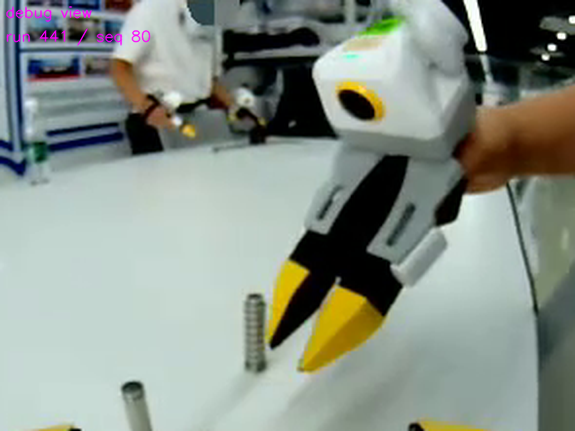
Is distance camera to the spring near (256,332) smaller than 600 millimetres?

Yes

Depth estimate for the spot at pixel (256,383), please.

The depth of the spot at pixel (256,383) is 267 millimetres.

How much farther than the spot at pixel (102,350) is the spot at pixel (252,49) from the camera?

The depth gap between the spot at pixel (102,350) and the farther spot at pixel (252,49) is 2107 millimetres.

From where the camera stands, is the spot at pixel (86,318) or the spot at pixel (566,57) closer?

Between the spot at pixel (86,318) and the spot at pixel (566,57), the one more in the foreground is the spot at pixel (86,318).

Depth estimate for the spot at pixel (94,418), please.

The range from the camera to the spot at pixel (94,418) is 216 millimetres.

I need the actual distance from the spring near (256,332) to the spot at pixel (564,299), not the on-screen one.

As the crow flies, the spring near (256,332) to the spot at pixel (564,299) is 290 millimetres.

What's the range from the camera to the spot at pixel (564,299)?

Relative to the camera, the spot at pixel (564,299) sits at a depth of 321 millimetres.

